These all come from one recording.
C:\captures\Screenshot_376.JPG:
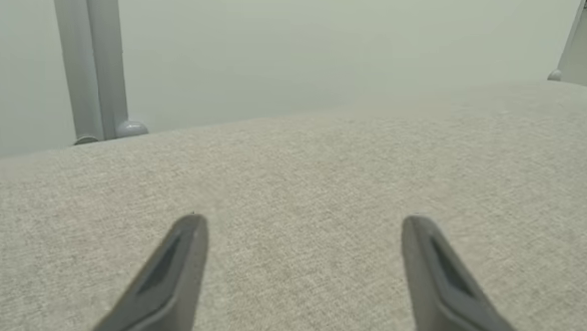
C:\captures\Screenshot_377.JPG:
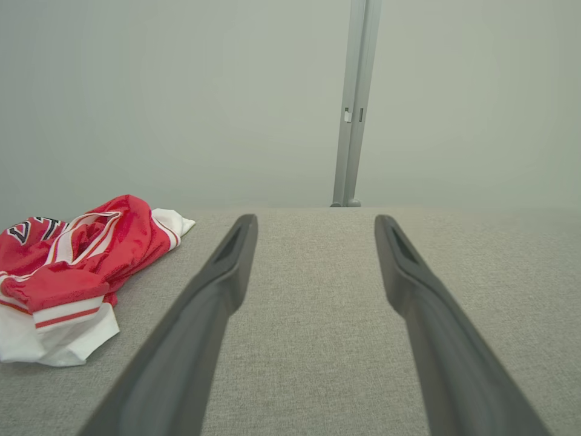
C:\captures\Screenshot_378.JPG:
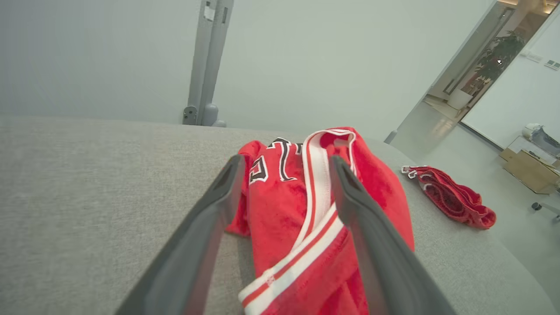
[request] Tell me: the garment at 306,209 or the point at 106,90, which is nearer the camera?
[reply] The garment at 306,209
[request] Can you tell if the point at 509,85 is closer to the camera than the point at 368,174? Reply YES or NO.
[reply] NO
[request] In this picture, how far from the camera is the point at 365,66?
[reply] Around 30.7 inches
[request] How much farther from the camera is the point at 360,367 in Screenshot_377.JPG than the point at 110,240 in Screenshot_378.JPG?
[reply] 3.2 inches
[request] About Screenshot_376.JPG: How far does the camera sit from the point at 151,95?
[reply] Around 25.6 inches
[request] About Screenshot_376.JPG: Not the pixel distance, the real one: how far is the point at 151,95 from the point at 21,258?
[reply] Around 19.2 inches
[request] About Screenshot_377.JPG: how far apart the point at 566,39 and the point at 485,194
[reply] Around 18.3 inches
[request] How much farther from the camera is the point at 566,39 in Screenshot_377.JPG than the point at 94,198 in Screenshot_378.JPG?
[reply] 20.5 inches
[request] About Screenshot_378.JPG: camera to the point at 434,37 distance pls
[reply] Around 31.8 inches
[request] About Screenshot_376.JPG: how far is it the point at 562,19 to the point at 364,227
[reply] Around 41.3 inches
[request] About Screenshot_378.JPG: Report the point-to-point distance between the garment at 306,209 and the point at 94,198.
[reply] Around 7.3 inches
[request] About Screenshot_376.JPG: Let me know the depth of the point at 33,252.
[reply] Around 7.5 inches
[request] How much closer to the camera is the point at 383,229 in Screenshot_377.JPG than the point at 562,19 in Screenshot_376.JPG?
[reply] 37.8 inches
